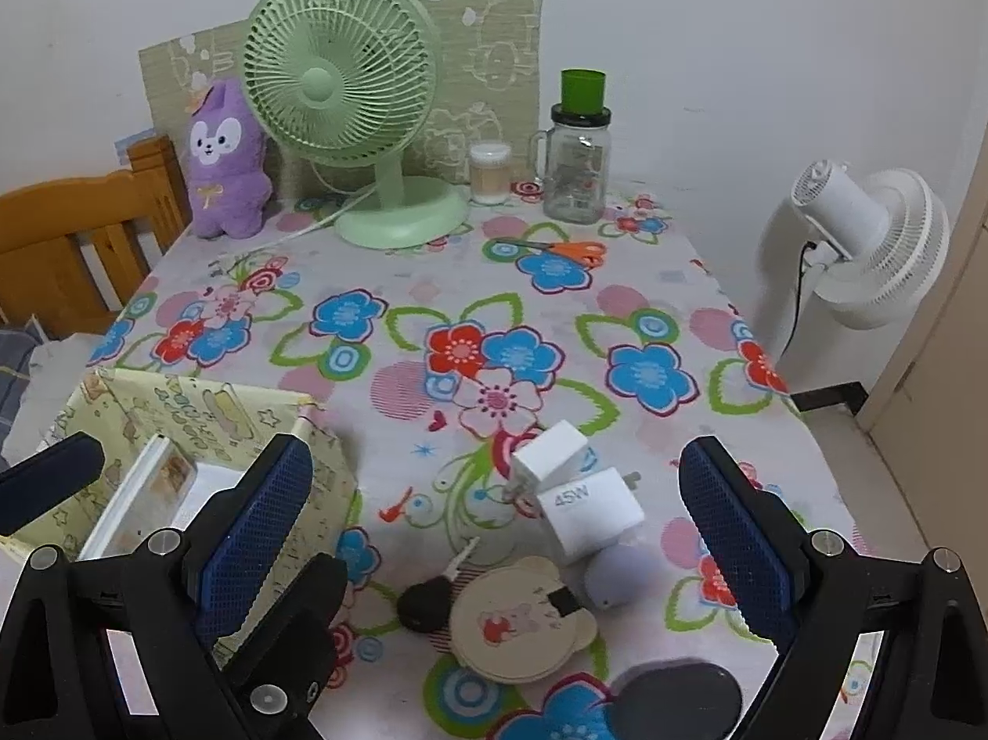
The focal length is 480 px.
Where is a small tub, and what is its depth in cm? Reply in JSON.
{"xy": [491, 173], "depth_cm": 61.8}
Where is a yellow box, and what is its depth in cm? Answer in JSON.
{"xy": [201, 437], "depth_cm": 27.9}
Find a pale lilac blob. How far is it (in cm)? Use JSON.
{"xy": [616, 574], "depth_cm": 25.0}
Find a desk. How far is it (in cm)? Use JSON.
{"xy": [420, 289], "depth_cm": 49.3}
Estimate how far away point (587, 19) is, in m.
0.566
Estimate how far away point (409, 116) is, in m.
0.444
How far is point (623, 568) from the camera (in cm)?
25.3
